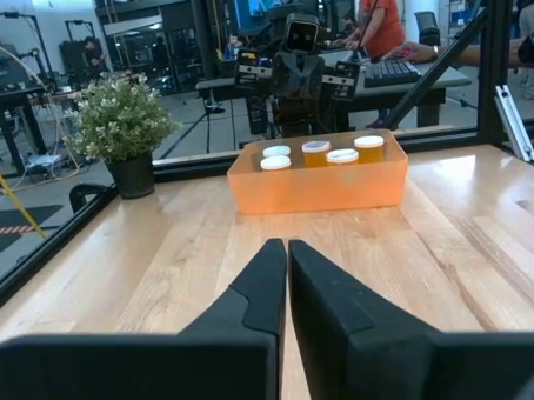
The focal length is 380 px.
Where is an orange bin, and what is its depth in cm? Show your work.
Pixel: (300, 188)
Edges: (230, 181), (405, 165)
Size in the image = √((405 - 230)² + (181 - 165)²) = 176 px
Real size ≈ 23.9 cm
Distance = focal length · real size / size in the image = 380 · 23.9 / 176 = 51.6 cm
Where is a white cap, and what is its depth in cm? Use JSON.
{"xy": [276, 162], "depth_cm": 56.8}
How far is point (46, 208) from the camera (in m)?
3.16
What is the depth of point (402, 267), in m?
0.40
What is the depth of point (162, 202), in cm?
66.8
